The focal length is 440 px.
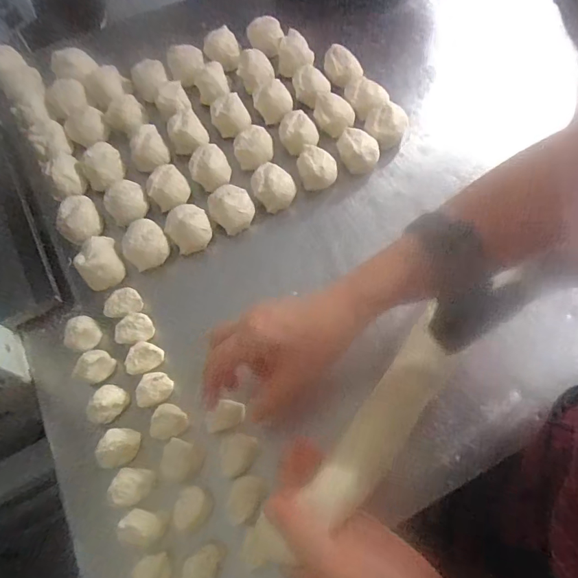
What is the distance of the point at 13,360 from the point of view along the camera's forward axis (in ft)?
1.402

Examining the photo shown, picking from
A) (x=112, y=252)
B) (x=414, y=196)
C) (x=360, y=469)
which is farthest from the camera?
(x=414, y=196)

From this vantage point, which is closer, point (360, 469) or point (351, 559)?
point (351, 559)

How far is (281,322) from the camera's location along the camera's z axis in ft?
1.053

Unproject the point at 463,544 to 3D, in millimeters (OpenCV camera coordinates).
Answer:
(151, 221, 377)

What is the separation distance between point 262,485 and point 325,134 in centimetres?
42.8

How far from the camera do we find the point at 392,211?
0.514m

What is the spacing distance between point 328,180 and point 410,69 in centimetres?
24.6

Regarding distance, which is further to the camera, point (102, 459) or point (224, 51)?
point (224, 51)

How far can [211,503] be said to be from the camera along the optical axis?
0.375 metres

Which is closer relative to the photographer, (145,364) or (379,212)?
(145,364)

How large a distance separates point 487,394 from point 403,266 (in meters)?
0.185

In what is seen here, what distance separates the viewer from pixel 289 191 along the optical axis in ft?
1.641

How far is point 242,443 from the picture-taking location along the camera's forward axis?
39.6cm

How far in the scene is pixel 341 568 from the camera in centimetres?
27.5

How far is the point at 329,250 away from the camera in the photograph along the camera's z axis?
493mm

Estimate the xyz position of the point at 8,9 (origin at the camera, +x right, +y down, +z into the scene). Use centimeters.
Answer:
(-65.4, -65.1, 101.5)

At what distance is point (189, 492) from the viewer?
0.369 m

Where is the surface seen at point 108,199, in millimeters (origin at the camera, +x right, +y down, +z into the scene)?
(-207, -103, 499)

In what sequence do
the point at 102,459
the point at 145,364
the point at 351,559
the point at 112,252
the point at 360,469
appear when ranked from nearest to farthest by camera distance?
the point at 351,559
the point at 360,469
the point at 102,459
the point at 145,364
the point at 112,252

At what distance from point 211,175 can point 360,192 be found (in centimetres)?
17.9

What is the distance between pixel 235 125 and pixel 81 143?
0.206 meters

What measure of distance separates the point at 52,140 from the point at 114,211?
0.469 ft
